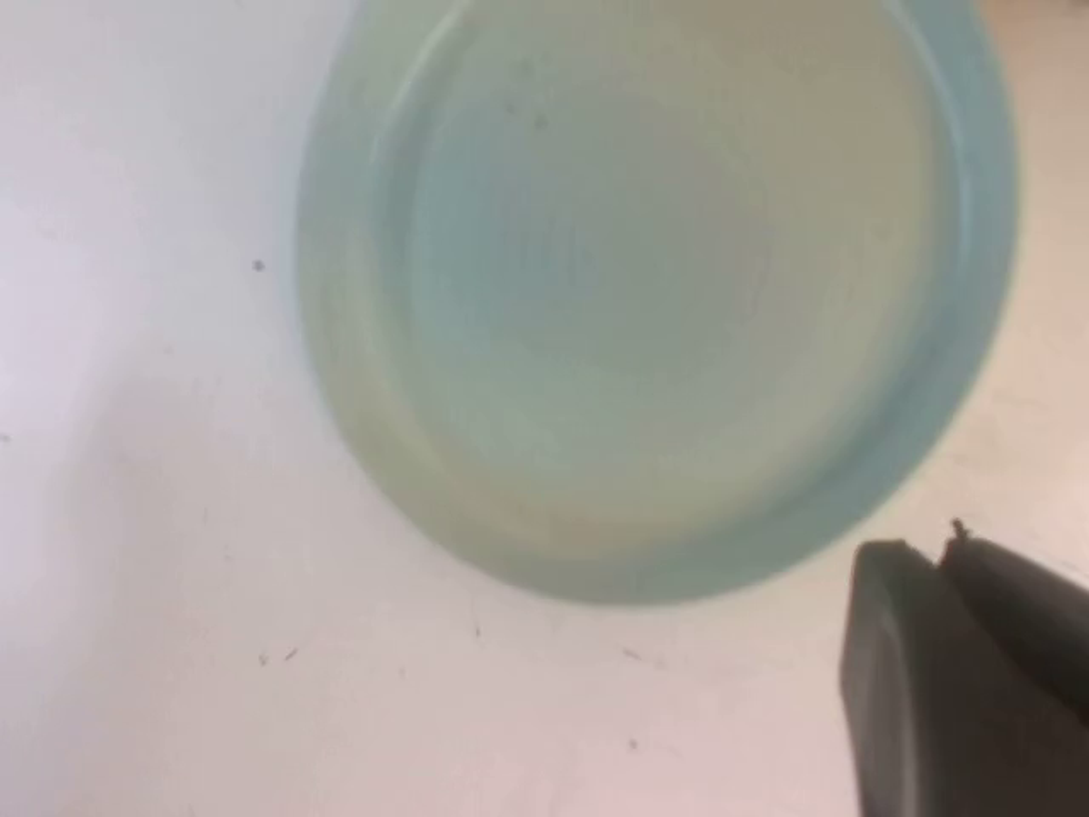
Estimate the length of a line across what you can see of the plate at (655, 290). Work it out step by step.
True size: about 20.3 cm
Edge pixels: (302, 302), (1001, 302)
Apparent size = 1001 - 302 = 699 px
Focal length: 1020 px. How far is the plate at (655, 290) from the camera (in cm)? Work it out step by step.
Depth = focal length * true size / apparent size = 1020 * 20.3 / 699 = 29.6 cm
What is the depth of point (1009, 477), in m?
0.242
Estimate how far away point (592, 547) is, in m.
0.287
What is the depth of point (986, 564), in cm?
10.7
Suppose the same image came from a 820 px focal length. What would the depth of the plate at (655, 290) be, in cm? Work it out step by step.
Depth = focal length * true size / apparent size = 820 * 20.3 / 699 = 23.8 cm
